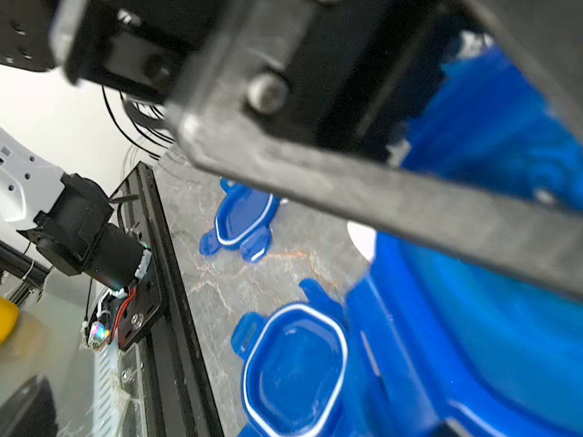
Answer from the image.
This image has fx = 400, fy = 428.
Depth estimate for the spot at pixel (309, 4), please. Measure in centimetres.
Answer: It's about 6.8 cm away.
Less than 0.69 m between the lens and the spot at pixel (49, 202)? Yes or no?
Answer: Yes.
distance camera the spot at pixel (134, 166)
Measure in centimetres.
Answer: Its depth is about 74.9 cm.
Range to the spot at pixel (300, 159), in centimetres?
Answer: 6.8 cm, roughly.
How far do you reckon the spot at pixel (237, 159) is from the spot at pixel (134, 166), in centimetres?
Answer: ~74.6 cm
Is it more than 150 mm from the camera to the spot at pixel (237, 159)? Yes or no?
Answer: No.
